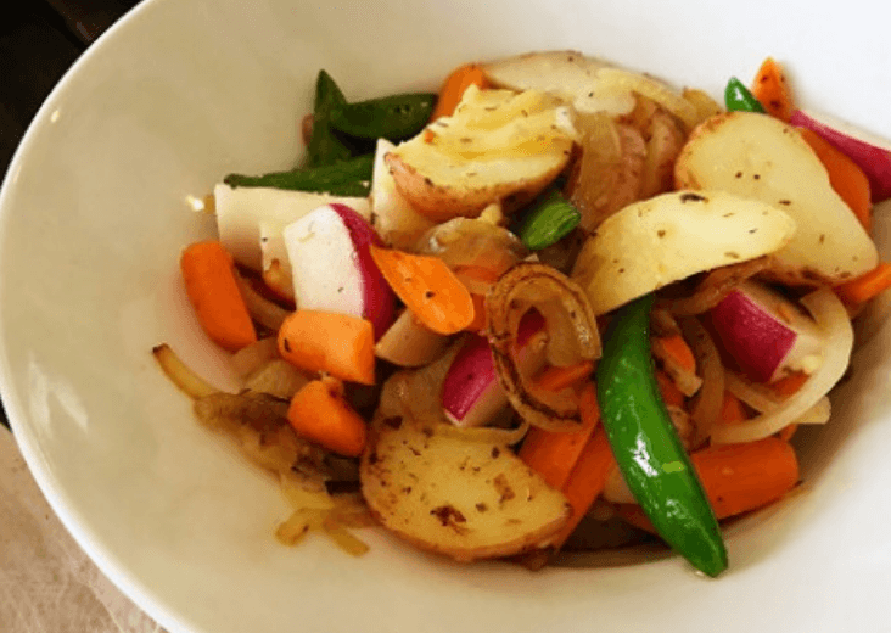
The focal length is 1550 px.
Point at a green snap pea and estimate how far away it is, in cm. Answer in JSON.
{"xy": [653, 442], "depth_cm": 35.3}
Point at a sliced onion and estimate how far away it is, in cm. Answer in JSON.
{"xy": [559, 346], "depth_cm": 36.8}
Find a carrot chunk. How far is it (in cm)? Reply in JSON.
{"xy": [217, 295], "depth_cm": 38.6}
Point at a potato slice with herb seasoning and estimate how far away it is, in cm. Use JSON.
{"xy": [674, 242], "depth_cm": 36.6}
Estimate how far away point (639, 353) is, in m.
0.36
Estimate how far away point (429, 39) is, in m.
0.46
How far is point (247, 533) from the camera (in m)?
0.34
